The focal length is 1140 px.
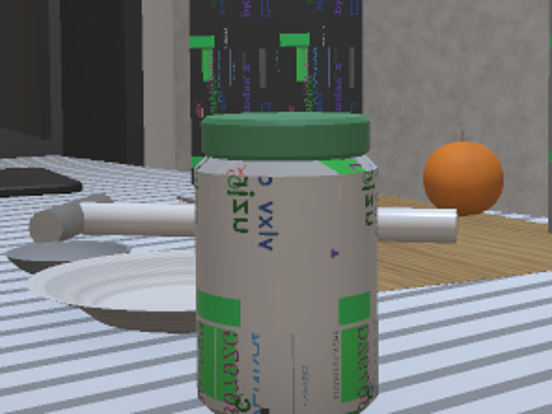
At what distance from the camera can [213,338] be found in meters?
0.428

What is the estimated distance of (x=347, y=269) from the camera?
41.9 centimetres

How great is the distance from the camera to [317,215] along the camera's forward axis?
0.410m

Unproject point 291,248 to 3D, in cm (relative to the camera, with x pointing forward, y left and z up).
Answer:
(41.0, -0.6, -1.5)

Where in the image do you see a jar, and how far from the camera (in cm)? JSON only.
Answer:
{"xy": [286, 269], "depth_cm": 41.1}

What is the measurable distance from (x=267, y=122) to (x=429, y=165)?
58.2 cm

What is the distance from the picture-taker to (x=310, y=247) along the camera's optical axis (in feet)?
1.348

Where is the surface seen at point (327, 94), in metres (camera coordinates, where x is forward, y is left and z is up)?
(1.121, -0.051, 0.111)

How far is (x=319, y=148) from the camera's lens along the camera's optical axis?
411 millimetres

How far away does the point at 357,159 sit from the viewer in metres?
0.425

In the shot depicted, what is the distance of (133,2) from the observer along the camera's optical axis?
212.0cm

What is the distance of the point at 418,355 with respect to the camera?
0.529 meters

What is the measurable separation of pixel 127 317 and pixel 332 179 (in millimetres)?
193
